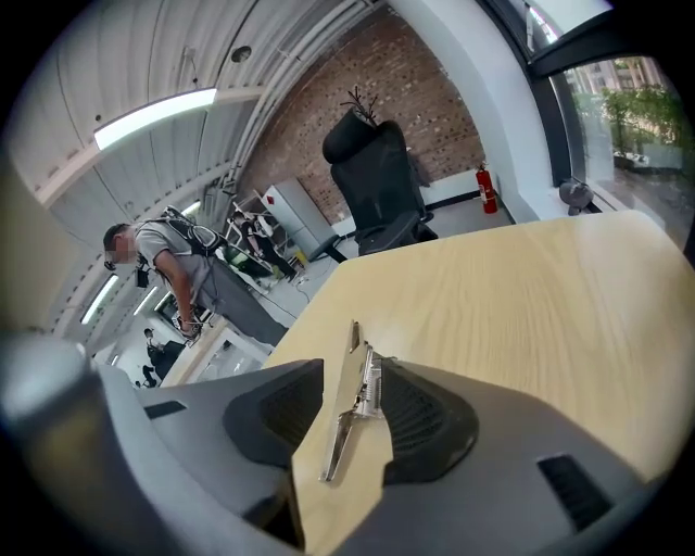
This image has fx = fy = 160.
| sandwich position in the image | not in frame |
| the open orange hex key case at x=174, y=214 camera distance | no open orange hex key case visible |
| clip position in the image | x=350, y=424 |
